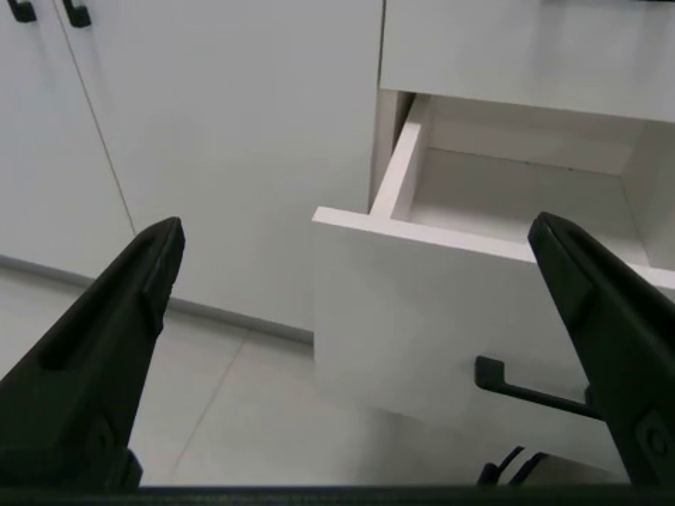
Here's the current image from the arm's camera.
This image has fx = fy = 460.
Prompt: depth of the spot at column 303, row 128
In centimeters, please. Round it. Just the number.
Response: 54

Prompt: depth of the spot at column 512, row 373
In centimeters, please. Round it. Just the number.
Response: 35

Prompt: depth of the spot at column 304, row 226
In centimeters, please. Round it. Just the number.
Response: 63

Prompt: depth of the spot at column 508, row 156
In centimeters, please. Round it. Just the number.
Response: 70

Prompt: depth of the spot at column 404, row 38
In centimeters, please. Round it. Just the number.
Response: 45

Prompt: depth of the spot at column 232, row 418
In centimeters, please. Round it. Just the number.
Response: 74

